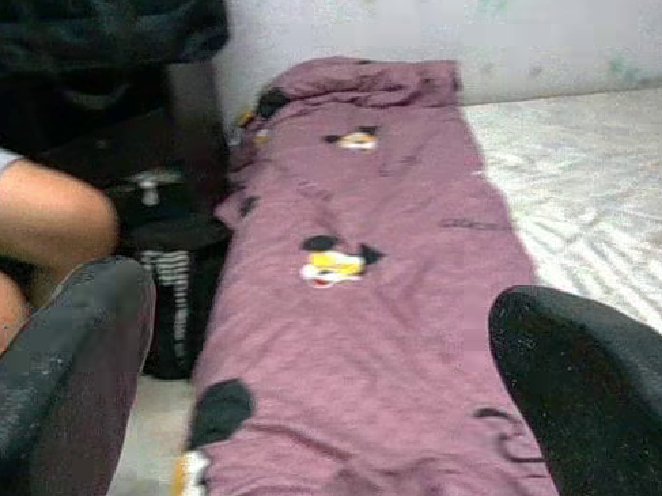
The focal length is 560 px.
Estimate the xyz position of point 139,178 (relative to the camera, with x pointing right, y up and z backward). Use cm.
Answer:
(-40.2, 14.5, -113.5)

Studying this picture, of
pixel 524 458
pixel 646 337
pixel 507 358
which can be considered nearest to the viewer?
pixel 646 337

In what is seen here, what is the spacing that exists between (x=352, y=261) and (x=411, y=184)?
0.800 ft

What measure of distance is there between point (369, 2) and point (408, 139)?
0.408 metres

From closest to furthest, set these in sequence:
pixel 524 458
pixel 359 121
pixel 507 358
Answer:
pixel 507 358 < pixel 524 458 < pixel 359 121

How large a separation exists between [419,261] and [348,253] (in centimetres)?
10.8

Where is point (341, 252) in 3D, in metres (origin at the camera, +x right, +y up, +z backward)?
(0.015, -0.006, -0.822)

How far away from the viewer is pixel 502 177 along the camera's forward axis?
103.2 centimetres

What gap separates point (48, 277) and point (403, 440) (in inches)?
23.35

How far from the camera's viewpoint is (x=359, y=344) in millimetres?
635

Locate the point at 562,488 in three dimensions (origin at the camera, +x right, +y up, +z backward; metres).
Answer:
(0.034, -0.036, -0.083)

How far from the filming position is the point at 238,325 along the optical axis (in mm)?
695

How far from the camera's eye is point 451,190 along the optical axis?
931 mm

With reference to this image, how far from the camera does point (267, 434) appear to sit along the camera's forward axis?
0.528 metres

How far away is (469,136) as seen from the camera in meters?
1.159

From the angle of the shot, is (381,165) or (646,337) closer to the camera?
(646,337)

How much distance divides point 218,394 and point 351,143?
708 mm

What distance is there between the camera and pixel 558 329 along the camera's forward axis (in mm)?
83

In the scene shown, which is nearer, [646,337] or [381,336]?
[646,337]

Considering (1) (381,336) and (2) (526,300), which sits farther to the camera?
(1) (381,336)

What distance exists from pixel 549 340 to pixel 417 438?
1.488 feet

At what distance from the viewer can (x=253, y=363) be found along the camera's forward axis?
0.624 meters

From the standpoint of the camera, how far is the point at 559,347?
8.3 cm
